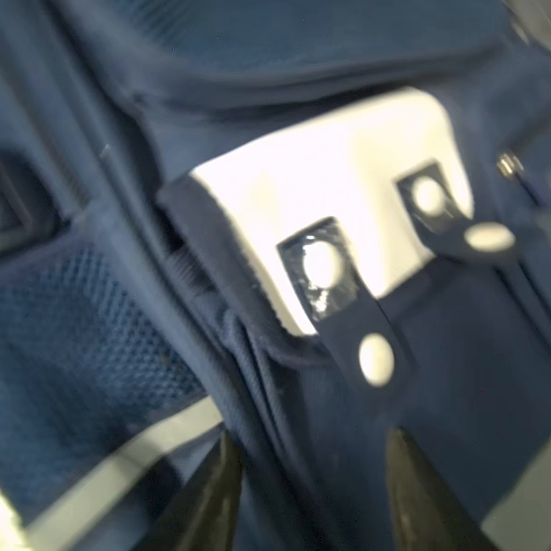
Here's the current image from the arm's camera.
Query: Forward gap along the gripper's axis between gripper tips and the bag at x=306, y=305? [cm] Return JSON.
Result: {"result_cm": 3.1}
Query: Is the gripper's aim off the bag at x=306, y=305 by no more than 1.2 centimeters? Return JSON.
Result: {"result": false}
